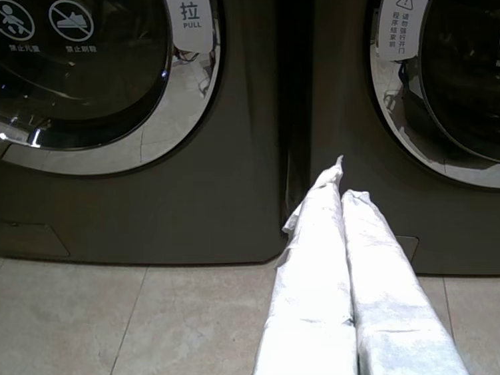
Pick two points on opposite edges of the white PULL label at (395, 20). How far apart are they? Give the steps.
Actual size ≈ 5.3 cm
Edge pixels: (380, 17), (420, 25)
Size in pixels = sqrt((420 - 380)^2 + (25 - 17)^2) = 41 px
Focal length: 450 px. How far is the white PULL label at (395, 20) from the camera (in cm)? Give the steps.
Distance = focal length * actual size / size in pixels = 450 * 5.3 / 41 = 58.2 cm
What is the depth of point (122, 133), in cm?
70.6
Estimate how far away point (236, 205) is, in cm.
85.1
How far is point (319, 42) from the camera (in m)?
0.608
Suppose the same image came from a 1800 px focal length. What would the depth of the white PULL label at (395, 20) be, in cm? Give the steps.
Distance = focal length * actual size / size in pixels = 1800 * 5.3 / 41 = 232.7 cm
